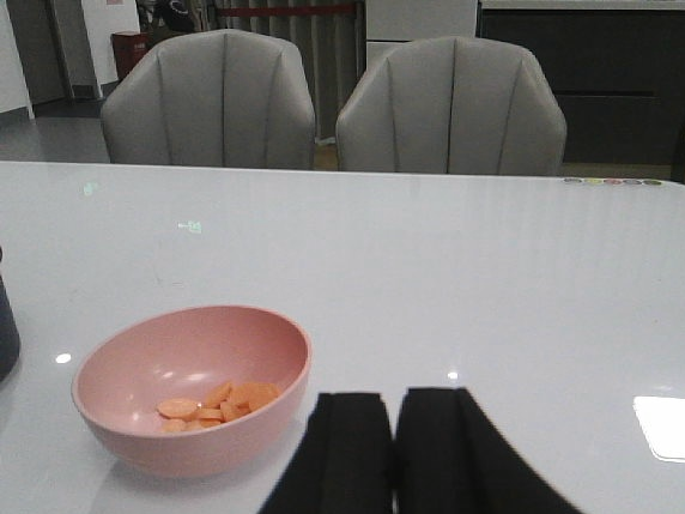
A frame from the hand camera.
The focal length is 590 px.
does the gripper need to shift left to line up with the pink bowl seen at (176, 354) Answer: yes
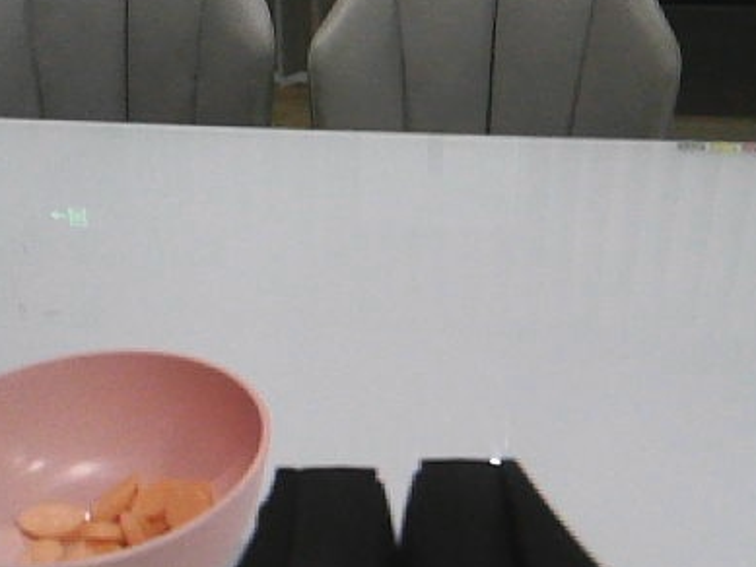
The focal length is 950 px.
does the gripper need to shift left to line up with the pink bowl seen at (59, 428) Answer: yes
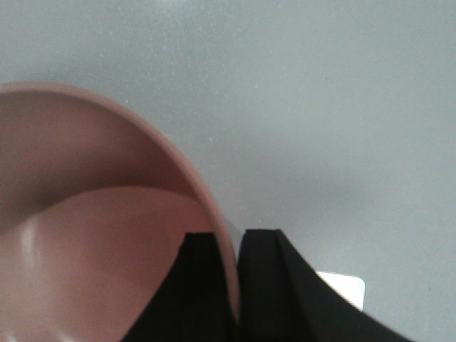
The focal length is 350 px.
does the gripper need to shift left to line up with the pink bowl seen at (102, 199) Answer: yes
